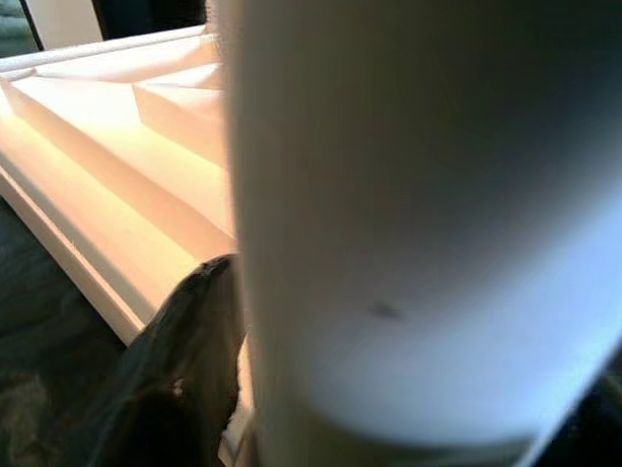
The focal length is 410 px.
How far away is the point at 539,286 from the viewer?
6.1 cm

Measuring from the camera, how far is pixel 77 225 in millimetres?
171

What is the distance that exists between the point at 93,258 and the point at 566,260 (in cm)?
15.7

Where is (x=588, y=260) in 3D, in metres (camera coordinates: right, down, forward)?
(0.041, 0.004, 0.061)

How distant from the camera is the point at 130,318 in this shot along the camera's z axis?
0.144m

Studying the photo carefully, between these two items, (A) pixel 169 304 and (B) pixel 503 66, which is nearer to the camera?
(B) pixel 503 66

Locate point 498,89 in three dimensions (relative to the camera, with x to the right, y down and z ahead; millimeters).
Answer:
(24, -18, 52)

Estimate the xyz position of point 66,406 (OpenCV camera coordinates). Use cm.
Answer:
(-7.0, 4.9, 11.8)

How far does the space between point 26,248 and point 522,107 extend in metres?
0.192

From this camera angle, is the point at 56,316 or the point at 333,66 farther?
the point at 56,316

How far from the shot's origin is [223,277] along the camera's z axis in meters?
0.081

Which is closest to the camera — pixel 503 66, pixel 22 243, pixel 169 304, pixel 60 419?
pixel 503 66

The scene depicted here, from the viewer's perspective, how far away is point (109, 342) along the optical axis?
142 millimetres

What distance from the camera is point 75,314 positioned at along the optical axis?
15.0 centimetres

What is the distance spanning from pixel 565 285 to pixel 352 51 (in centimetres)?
4.6

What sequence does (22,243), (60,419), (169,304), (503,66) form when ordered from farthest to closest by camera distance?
(22,243)
(60,419)
(169,304)
(503,66)

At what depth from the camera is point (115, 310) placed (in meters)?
0.148

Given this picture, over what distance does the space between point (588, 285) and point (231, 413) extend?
0.065 m

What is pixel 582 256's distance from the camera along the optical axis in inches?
2.40

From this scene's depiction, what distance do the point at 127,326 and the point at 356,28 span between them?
0.130m

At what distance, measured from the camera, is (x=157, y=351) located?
0.063m
